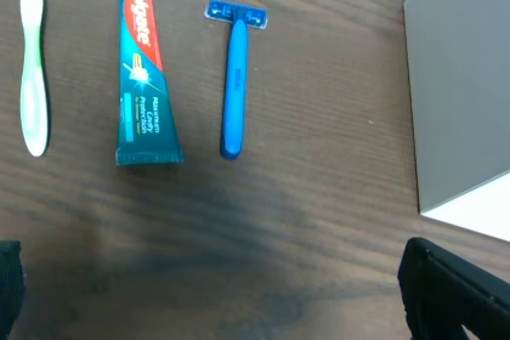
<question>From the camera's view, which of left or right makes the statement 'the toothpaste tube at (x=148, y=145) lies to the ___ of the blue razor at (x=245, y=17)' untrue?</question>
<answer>right</answer>
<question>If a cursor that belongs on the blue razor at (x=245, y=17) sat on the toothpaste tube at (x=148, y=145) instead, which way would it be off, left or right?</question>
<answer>left</answer>
